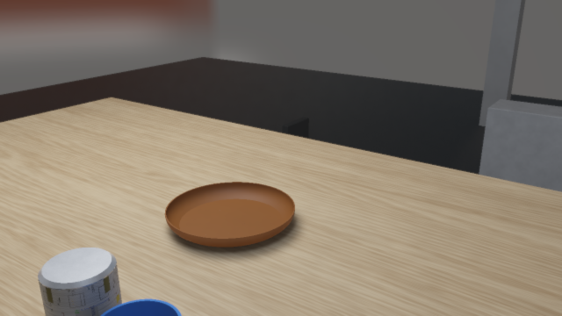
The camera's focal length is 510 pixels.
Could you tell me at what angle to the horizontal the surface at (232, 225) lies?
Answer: about 0°
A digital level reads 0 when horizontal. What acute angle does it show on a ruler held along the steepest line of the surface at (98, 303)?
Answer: about 90°
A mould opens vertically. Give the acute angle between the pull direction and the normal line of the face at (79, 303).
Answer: about 90°
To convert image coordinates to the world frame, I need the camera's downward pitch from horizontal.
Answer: about 20°
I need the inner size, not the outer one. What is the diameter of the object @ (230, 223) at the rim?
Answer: about 20 cm
